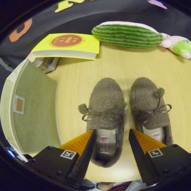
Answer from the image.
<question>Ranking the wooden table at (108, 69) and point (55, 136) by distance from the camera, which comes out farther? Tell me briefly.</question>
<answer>Probably the wooden table at (108, 69).</answer>
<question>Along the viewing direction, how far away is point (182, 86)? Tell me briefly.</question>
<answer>Somewhere near 178 mm.</answer>
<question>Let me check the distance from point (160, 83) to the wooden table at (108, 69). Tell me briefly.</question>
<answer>roughly 186 mm</answer>
